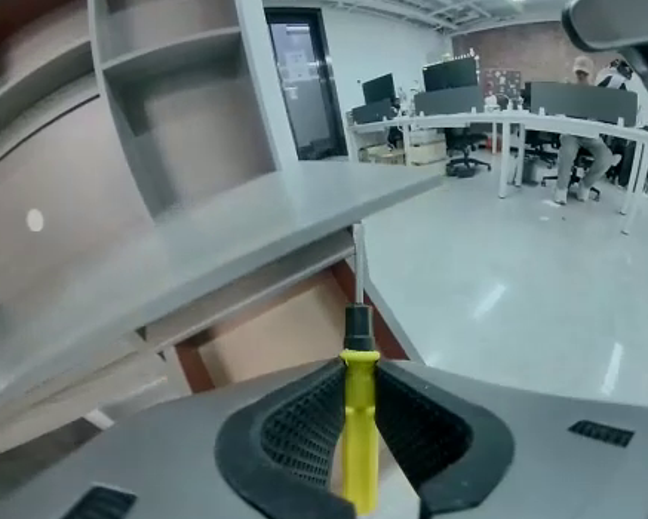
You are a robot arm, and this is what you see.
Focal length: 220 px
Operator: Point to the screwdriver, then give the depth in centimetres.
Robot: (358, 417), 10 cm
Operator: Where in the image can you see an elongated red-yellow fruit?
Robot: not in this picture
